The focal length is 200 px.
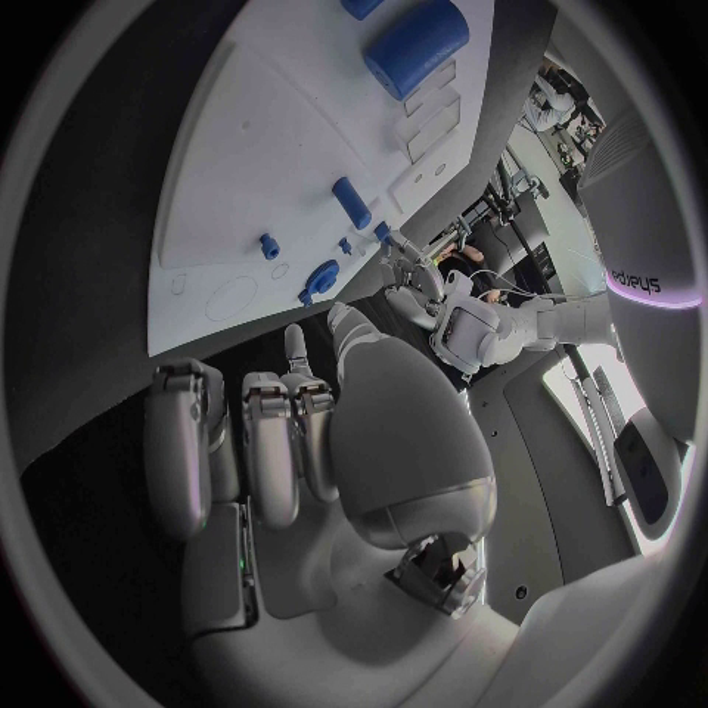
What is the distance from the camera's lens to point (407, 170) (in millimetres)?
204

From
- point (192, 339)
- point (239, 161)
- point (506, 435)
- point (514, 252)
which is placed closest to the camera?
point (239, 161)

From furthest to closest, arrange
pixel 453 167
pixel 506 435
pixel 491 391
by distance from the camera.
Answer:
pixel 491 391 > pixel 506 435 > pixel 453 167

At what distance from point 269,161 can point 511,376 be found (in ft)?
8.569

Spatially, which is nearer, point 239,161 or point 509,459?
point 239,161

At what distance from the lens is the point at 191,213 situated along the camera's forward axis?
0.076 m

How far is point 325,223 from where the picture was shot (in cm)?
18.7

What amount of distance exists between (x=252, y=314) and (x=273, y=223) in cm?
14.9

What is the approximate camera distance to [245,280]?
186 mm

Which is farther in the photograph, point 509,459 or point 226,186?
point 509,459

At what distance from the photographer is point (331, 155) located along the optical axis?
115 millimetres

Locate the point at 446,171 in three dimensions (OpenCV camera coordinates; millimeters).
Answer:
(159, -241, 253)

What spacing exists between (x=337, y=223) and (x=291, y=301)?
141 mm

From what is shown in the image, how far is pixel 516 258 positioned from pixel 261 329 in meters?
1.761

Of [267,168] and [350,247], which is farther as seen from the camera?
[350,247]

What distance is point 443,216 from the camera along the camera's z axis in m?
0.515

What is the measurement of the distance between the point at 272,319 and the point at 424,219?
0.403m

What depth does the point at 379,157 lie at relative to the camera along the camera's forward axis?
0.520 feet

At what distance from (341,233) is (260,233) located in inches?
5.38

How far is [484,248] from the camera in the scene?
1329 millimetres

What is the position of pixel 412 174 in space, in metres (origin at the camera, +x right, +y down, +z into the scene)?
(0.080, -0.184, 0.208)

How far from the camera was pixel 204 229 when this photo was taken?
0.091 metres

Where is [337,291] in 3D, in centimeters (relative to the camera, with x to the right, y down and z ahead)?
(-2.9, -11.6, 45.3)
